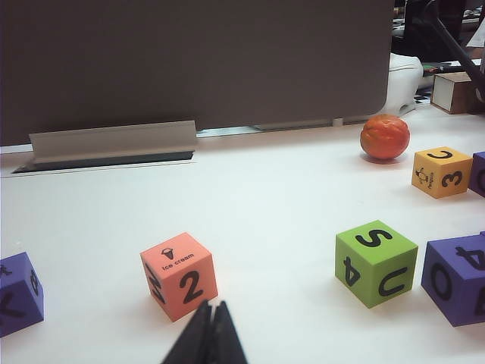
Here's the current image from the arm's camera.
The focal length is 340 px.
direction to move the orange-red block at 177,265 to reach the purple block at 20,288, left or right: left
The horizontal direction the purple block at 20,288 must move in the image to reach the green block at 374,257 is right.
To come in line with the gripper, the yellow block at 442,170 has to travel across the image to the left.
